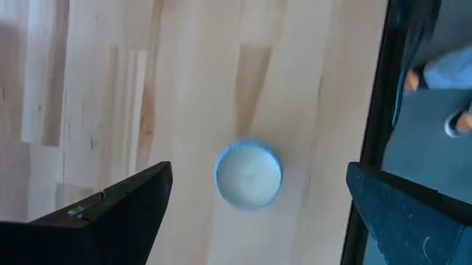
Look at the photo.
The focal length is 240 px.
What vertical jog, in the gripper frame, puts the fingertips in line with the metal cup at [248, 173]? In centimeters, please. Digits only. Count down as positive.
5.2
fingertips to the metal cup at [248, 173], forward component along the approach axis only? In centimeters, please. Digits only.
9.6
